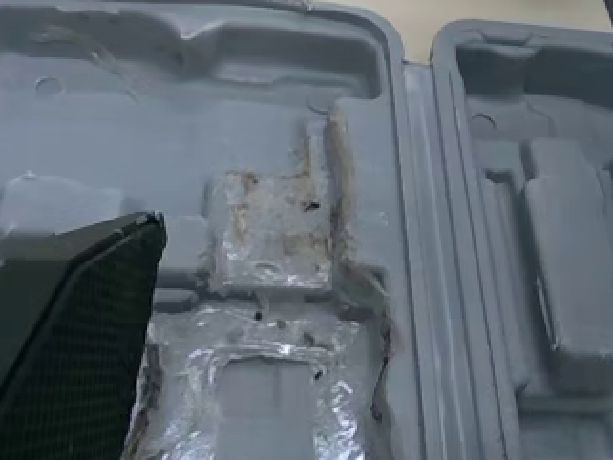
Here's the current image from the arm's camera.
How much farther than the moulded tray at 325,344 is point 568,88 from the camera? Answer: About 46 millimeters.
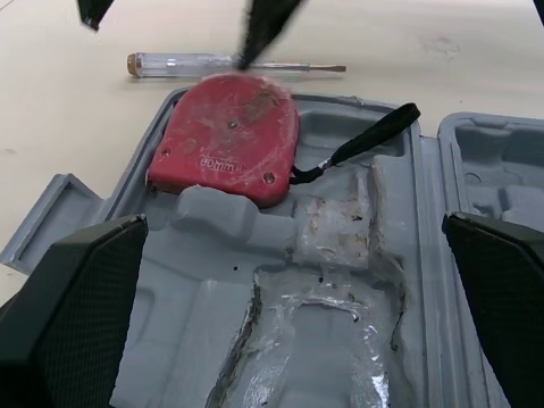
How much farther than point 91,236 is the tape measure at 227,136 from the camera? Answer: About 112 millimeters.
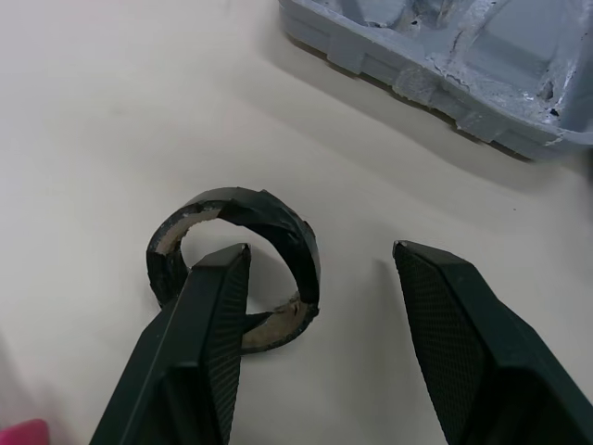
How much farther than point 447,409 is point 279,39 from the camera? Answer: About 66 millimeters.
